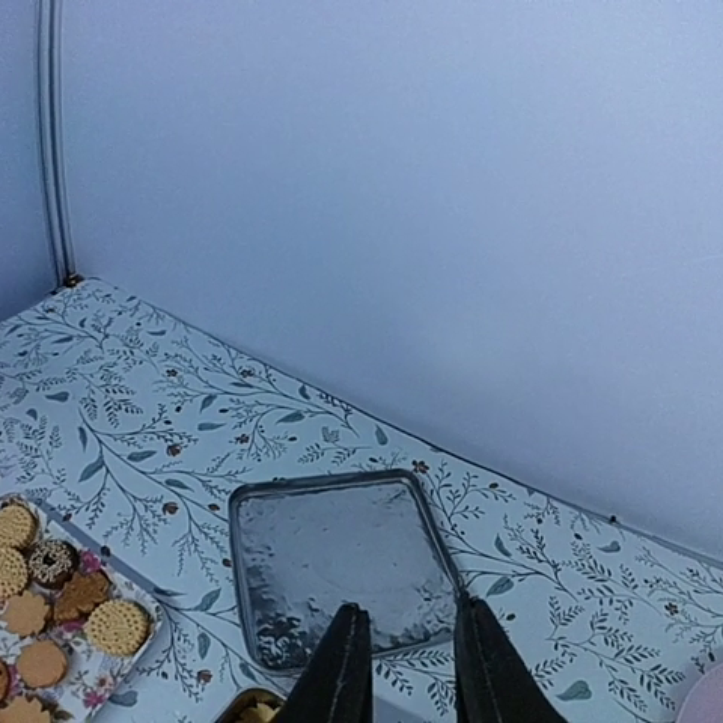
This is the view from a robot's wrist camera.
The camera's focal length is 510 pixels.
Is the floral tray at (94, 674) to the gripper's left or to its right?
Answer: Left, I think.
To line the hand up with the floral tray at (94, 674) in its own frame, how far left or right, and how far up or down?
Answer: It's 0.231m left and 0.243m down.
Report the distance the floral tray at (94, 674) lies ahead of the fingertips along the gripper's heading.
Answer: The floral tray at (94, 674): 0.094m.
